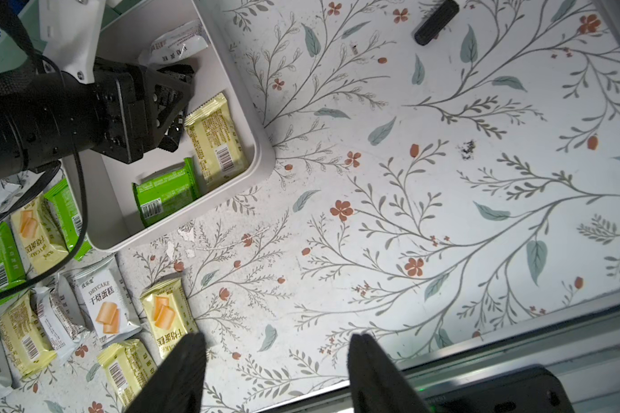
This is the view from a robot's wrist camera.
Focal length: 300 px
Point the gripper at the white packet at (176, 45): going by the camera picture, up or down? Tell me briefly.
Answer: In the picture, up.
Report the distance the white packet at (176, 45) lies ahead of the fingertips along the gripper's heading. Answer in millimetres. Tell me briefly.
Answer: Around 266 millimeters to go.
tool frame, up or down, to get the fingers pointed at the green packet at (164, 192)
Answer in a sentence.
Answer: Move the gripper down.
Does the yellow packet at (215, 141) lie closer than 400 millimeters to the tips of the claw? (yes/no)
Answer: yes
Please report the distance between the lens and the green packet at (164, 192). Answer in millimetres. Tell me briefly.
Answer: Roughly 313 millimeters from the viewpoint.
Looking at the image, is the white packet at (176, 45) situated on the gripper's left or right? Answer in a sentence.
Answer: I'm going with left.
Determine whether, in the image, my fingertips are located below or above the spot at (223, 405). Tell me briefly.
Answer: The fingertips appear above the spot at (223, 405) in the image.
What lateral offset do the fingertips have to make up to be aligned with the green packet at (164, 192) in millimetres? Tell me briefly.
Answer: About 122 millimeters left, I think.
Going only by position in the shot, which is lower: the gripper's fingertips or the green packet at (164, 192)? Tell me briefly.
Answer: In the shot, the gripper's fingertips appear lower than the green packet at (164, 192).
